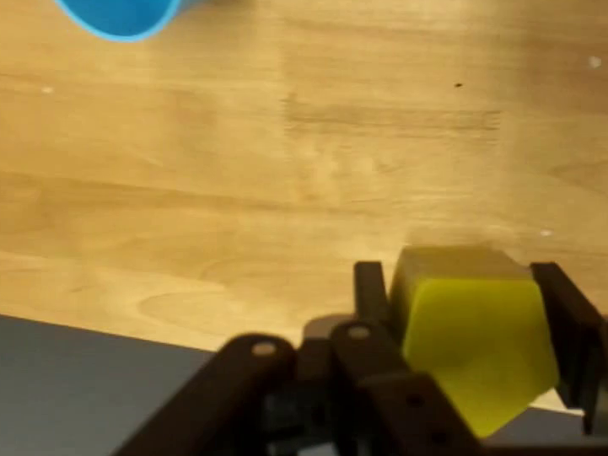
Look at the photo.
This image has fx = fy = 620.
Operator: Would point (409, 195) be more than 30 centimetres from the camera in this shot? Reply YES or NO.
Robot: YES
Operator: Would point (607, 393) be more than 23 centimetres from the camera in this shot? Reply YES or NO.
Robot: NO
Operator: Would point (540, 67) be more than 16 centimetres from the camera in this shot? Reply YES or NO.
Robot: YES
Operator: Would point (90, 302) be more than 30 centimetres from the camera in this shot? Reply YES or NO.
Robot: YES
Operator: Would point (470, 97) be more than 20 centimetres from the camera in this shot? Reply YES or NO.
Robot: YES
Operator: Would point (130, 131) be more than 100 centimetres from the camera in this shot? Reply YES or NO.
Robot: NO
